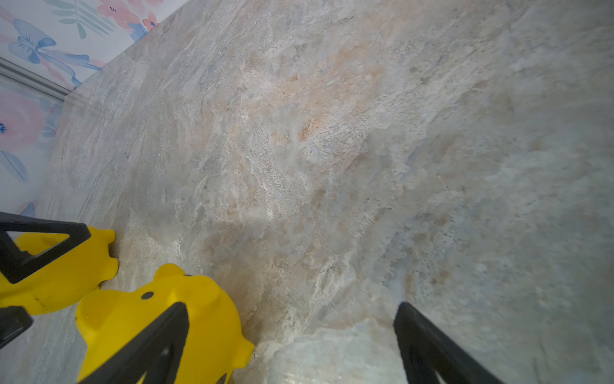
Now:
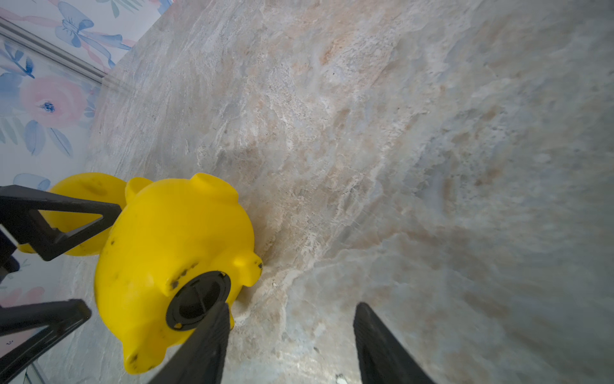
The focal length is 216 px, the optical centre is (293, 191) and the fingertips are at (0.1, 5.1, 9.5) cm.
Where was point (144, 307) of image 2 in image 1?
out of view
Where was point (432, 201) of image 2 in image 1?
[397, 292]
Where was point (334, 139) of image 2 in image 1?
[311, 217]
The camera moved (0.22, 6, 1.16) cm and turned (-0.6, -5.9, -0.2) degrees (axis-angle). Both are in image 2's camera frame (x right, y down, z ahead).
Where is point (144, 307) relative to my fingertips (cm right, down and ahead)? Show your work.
Same point in image 1: out of view, so can't triangulate
Depth ≈ 12.4 cm
Right of the camera ≈ -8.6 cm
Down from the camera ≈ 6.2 cm
Offset = (right, down, depth) − fingertips = (-8.6, 6.2, 12.4) − (0.1, 5.1, 9.5) = (-8.7, 1.1, 2.9) cm
Is that point where the fingertips would close? no
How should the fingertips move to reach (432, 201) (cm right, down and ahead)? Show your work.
Same point in image 1: (397, 292)
Lens distortion: small
With the camera's turn undone = (397, 292) rotated by (0.6, 5.9, 0.2) degrees = (425, 295)
Parallax in y = 295 − 201 = 94 px
Pixels from centre = 295 − 191 = 104 px
Depth = (focal length × move down − pixels from centre × move ahead) ÷ parallax = (216 × 6 − 104 × 1.16) ÷ 94 = (1296 − 120.64) ÷ 94 = 1175.36 ÷ 94 = 12.5 cm
Right of the camera = (x − centre x) × depth ÷ focal length = (432 − 293) × 12.5 ÷ 216 = 8.0 cm
Down from the camera = (y − centre y) × depth ÷ focal length = (201 − 191) × 12.5 ÷ 216 = 0.6 cm
Offset = (right, down, depth) − fingertips = (8.0, 0.6, 12.5) − (0.1, 5.1, 9.5) = (7.9, -4.5, 3.0) cm
Is that point where the fingertips would close? no
